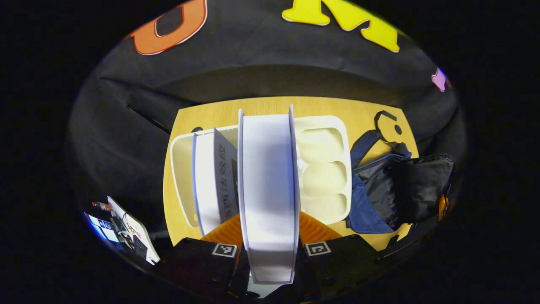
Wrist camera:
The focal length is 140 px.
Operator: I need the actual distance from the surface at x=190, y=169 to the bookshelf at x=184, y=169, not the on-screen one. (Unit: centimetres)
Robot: Approximately 2.3 centimetres.
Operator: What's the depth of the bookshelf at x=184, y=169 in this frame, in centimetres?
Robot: Approximately 25.8 centimetres.
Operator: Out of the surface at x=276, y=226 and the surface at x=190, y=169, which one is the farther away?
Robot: That would be the surface at x=190, y=169.
